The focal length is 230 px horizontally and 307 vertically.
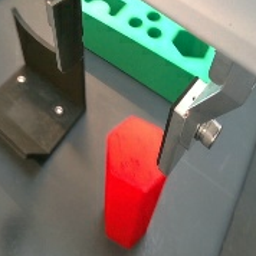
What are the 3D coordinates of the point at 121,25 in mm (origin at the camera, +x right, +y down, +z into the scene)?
(-10, -113, 336)

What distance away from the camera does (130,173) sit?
0.524 ft

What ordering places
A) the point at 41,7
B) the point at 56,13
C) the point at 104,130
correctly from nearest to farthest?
1. the point at 56,13
2. the point at 104,130
3. the point at 41,7

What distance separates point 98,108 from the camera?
1.055ft

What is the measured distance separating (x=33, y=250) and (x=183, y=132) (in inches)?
7.30

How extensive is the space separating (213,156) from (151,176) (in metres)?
0.17

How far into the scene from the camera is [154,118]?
32.3cm

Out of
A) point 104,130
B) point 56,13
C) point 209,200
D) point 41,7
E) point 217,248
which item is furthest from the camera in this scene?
point 41,7

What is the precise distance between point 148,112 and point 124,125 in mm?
152

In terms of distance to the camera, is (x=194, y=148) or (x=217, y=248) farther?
(x=194, y=148)

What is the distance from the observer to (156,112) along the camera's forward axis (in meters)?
0.33

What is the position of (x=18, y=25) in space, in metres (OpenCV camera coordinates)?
(-0.151, -0.106, 0.298)

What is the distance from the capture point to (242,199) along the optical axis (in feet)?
0.87

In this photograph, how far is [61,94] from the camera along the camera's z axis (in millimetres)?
317

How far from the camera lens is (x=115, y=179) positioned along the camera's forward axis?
161 mm

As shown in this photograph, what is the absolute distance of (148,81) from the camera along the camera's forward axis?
0.34m

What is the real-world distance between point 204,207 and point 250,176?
0.06m

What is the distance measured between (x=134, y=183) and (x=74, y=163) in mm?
138

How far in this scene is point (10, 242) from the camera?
0.22 m

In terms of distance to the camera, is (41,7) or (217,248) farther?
(41,7)

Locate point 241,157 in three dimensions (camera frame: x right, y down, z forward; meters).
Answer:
(0.146, 0.029, 0.306)

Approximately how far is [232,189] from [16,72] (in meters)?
0.32

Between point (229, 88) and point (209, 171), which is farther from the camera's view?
point (209, 171)
